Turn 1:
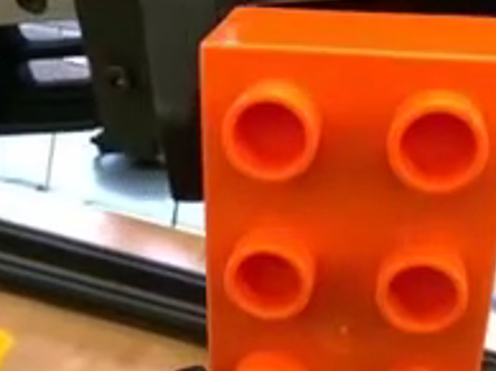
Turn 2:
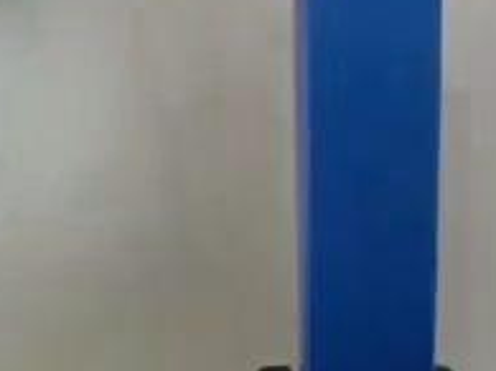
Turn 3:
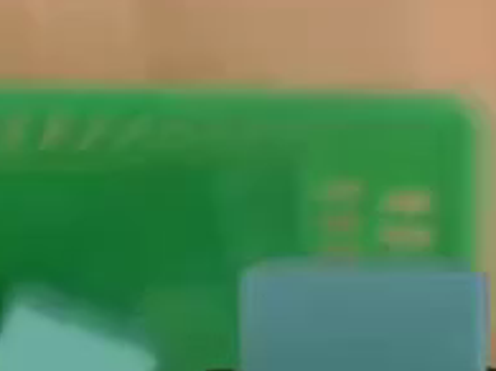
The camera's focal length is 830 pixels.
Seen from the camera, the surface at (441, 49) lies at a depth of 24.7cm.
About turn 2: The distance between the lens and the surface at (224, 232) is 14.5cm.
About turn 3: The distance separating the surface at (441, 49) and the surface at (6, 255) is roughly 13.8cm.
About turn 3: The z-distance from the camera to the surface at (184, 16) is 21.7cm.
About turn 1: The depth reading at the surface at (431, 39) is 8.8cm.
